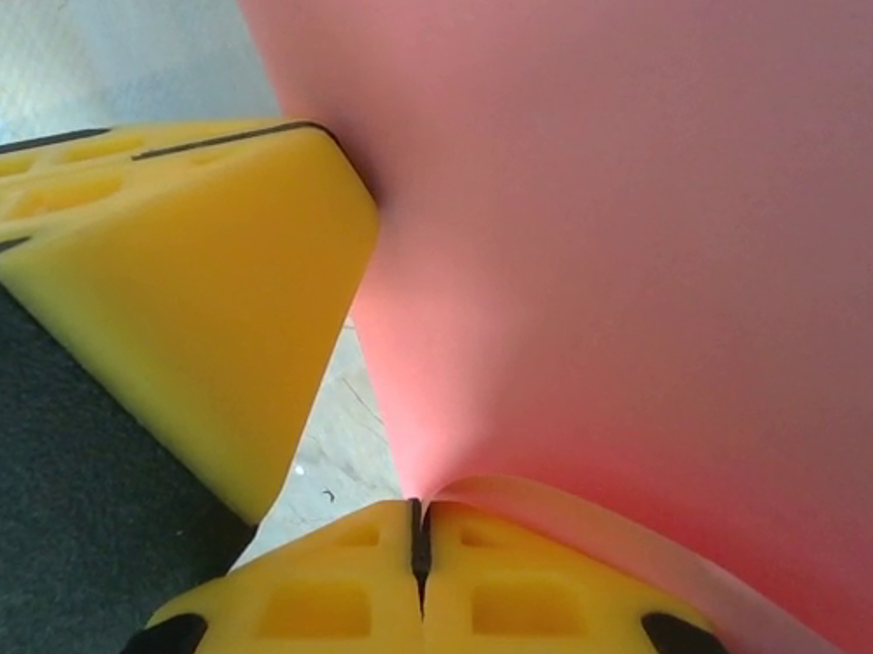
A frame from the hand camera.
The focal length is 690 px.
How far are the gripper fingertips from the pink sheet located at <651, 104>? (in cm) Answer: around 6.6 centimeters
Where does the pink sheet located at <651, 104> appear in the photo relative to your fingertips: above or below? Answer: above
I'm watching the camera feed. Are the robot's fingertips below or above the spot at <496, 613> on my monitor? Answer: above
